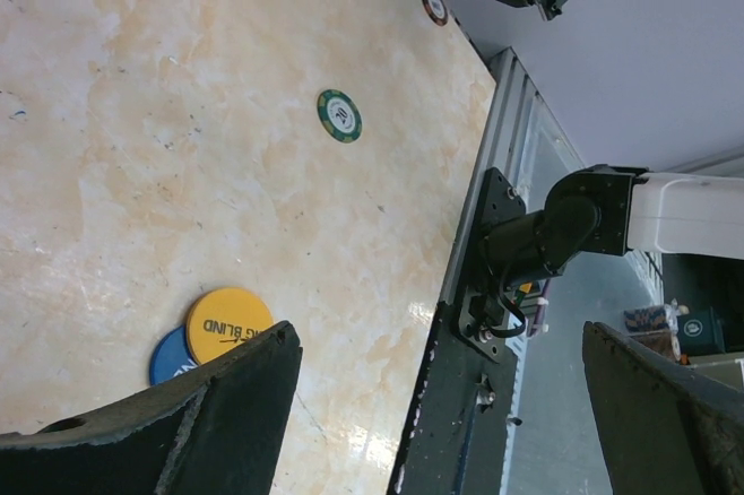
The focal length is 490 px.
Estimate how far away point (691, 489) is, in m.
0.085
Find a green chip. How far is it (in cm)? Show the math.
Position in the image: (340, 118)
Edge pixels: (327, 91), (352, 141)
Span in pixels = sqrt((352 - 327)^2 + (141 - 91)^2) = 56 px
True span ≈ 4.0 cm
Depth = focal length * true span / span in pixels = 490 * 4.0 / 56 = 35.0 cm
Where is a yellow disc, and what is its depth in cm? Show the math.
Position in the image: (230, 317)
Edge pixels: (187, 340), (258, 298)
Span in pixels = sqrt((258 - 187)^2 + (340 - 298)^2) = 82 px
True span ≈ 4.3 cm
Depth = focal length * true span / span in pixels = 490 * 4.3 / 82 = 25.7 cm
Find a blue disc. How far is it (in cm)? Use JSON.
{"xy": [170, 356], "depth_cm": 23.0}
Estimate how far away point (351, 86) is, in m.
0.377
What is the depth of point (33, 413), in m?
0.189
